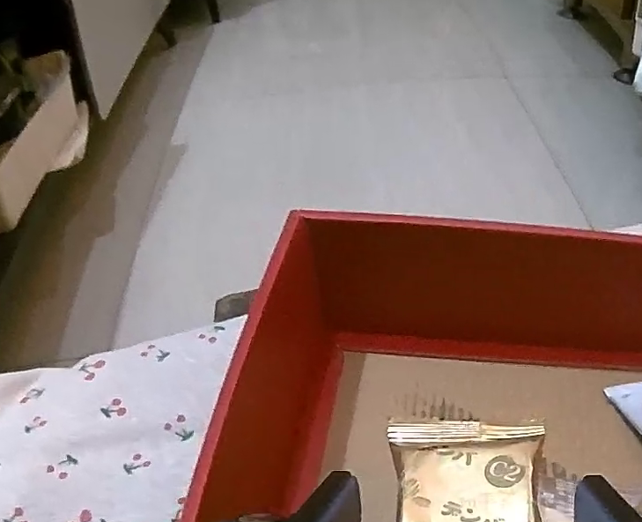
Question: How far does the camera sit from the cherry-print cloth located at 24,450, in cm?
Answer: The estimated depth of the cherry-print cloth located at 24,450 from the camera is 27.2 centimeters.

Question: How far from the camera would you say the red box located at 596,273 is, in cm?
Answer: The distance from the camera to the red box located at 596,273 is 25.0 centimeters.

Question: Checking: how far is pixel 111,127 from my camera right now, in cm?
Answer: The camera is separated from pixel 111,127 by 116.0 centimeters.

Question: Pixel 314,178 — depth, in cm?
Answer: Pixel 314,178 sits 94.7 centimeters from the camera.

